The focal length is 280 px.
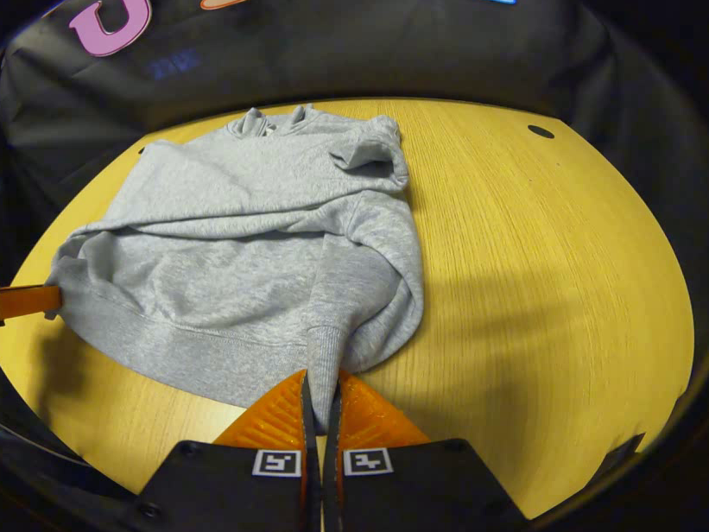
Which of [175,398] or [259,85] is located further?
[259,85]

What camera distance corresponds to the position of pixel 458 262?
0.674 ft

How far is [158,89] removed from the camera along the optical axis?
1.316ft

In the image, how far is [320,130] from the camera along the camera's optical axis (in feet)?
1.09

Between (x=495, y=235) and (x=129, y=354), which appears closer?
(x=129, y=354)

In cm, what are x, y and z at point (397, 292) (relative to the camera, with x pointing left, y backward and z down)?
(-2.8, -17.3, 1.9)

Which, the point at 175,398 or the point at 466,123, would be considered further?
the point at 466,123

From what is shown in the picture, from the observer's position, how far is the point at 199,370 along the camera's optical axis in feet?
0.50

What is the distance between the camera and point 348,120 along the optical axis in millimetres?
345

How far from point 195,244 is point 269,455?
0.700 feet

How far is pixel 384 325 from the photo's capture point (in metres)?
0.16

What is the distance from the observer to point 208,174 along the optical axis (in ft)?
0.81

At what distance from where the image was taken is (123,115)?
424mm

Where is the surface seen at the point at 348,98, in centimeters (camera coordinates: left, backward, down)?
(0.1, -47.5, -39.1)

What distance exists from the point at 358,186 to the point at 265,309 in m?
0.13

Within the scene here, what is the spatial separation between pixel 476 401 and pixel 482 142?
36.5 cm

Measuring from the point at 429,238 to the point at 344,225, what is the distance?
0.07 m
